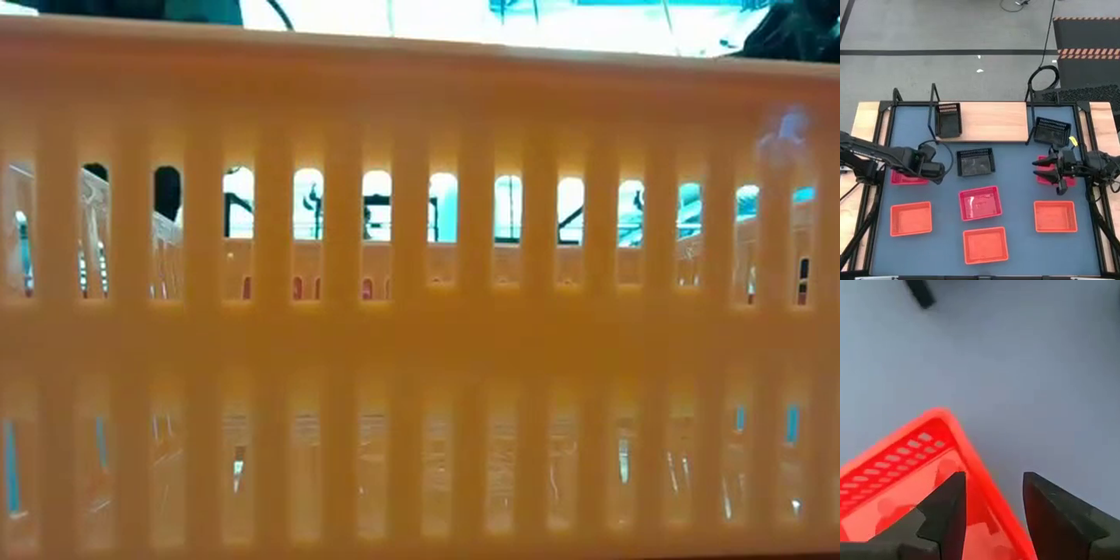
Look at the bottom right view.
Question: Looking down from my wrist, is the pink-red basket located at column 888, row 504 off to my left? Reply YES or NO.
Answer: YES

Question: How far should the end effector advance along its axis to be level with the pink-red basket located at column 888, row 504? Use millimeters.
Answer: about 61 mm

